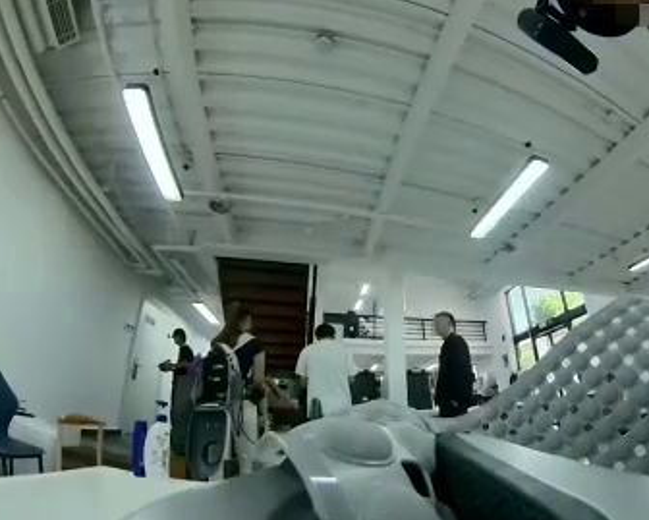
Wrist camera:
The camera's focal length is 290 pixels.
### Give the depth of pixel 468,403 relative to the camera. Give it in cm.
212.6

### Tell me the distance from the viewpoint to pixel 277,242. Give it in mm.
3768

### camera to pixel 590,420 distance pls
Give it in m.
0.190

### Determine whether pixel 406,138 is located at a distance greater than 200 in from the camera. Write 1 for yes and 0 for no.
0

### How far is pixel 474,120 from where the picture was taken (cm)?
205.7

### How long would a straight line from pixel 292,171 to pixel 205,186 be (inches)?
32.7

